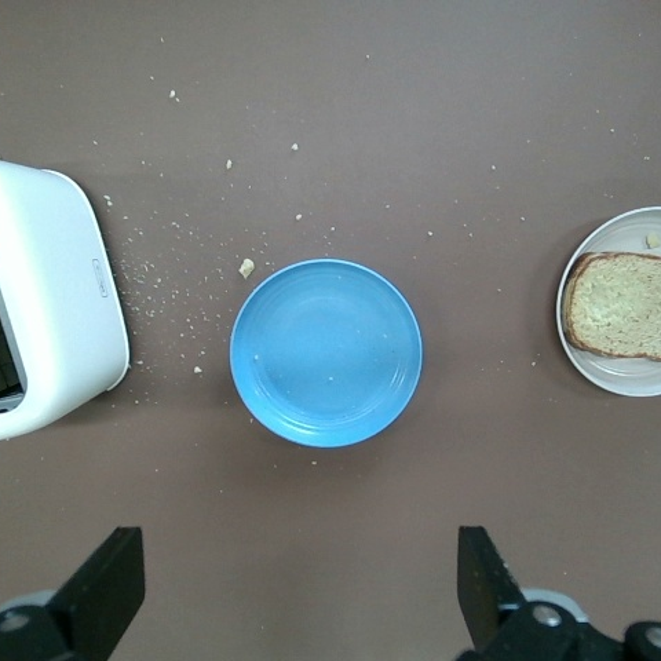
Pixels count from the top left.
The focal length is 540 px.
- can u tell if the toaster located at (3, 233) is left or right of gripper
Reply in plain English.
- With the gripper as reference, the toaster located at (3, 233) sits to the left.
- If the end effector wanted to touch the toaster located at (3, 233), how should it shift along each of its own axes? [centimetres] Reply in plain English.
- The fingertips will meet the toaster located at (3, 233) after a gripper-frame move of 24cm to the left, 12cm up and 24cm forward.
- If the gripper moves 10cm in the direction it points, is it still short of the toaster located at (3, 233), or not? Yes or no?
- Yes
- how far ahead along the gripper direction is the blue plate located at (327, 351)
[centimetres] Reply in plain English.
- For the fingertips to be even with the blue plate located at (327, 351), the arm must advance 41cm.
